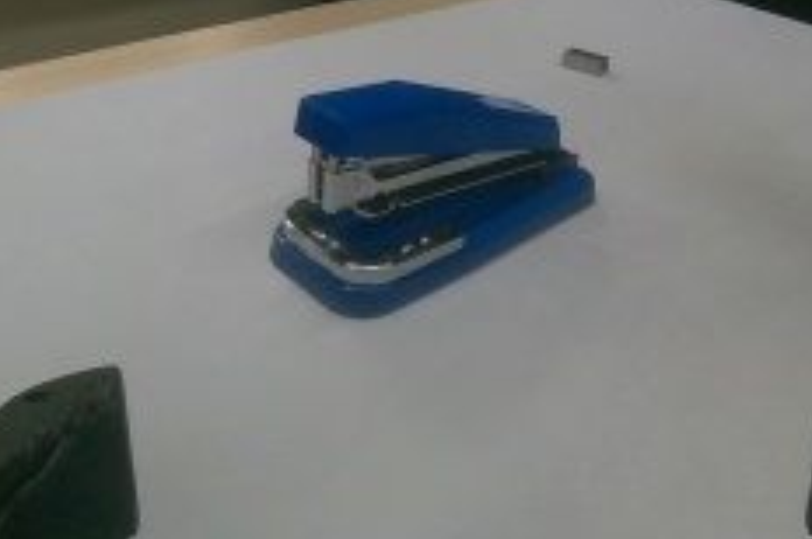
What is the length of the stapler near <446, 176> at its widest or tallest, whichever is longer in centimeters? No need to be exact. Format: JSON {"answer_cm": 11}
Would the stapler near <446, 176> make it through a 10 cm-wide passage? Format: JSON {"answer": true}
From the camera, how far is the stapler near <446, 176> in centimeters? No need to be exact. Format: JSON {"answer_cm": 27}
